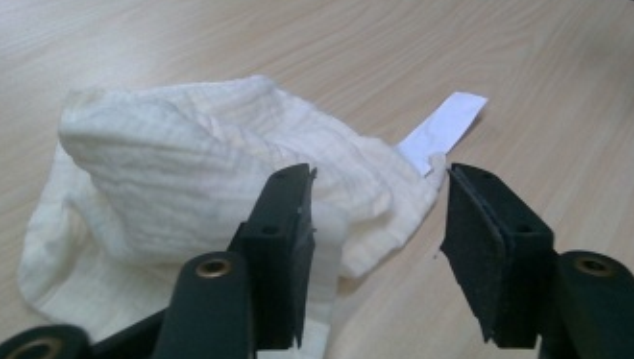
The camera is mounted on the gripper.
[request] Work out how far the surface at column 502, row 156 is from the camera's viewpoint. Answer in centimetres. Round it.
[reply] 28 cm.
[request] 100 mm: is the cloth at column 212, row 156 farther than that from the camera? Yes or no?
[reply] Yes.
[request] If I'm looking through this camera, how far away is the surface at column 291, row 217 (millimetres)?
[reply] 78 mm.
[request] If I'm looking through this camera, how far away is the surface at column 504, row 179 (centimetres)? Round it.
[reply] 27 cm.
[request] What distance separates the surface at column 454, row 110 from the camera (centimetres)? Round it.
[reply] 30 cm.
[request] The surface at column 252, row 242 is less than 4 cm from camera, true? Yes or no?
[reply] No.
